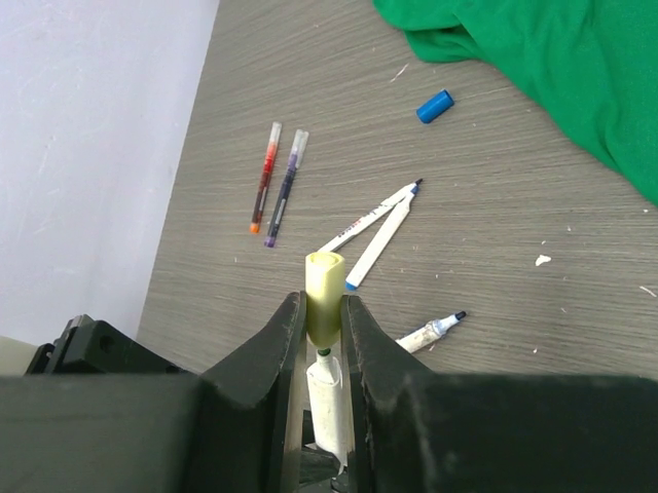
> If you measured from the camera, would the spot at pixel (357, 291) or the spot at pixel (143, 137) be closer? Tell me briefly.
It looks like the spot at pixel (357, 291) is nearer.
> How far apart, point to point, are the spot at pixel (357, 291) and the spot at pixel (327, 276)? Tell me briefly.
Around 11 inches, point to point.
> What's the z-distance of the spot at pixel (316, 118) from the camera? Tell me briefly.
Approximately 20 inches.
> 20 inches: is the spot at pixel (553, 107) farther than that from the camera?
No
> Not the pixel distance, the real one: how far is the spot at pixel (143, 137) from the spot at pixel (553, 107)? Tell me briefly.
They're about 25 inches apart.
